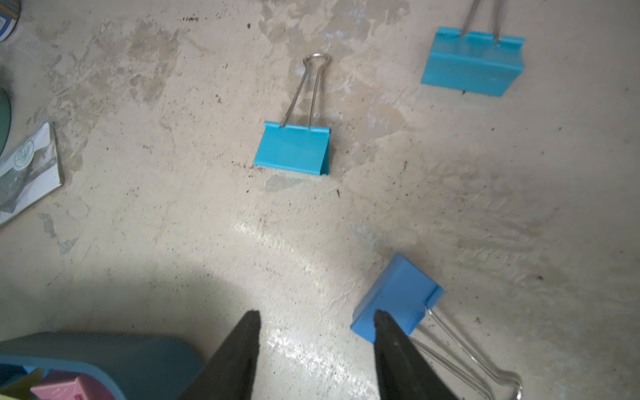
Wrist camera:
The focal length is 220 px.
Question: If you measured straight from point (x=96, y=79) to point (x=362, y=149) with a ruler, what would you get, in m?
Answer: The 3D distance between point (x=96, y=79) and point (x=362, y=149) comes to 0.316 metres.

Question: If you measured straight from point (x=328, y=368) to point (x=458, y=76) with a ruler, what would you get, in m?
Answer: The 3D distance between point (x=328, y=368) and point (x=458, y=76) comes to 0.204 metres.

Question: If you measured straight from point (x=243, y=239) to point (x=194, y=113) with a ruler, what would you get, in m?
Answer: The 3D distance between point (x=243, y=239) and point (x=194, y=113) comes to 0.125 metres.

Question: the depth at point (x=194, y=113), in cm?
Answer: In this image, the depth of point (x=194, y=113) is roughly 21.4 centimetres.

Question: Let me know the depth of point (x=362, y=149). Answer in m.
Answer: The camera sees point (x=362, y=149) at a depth of 0.169 metres.

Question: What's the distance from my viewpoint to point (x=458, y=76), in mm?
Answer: Measured from the camera, point (x=458, y=76) is 147 millimetres away.

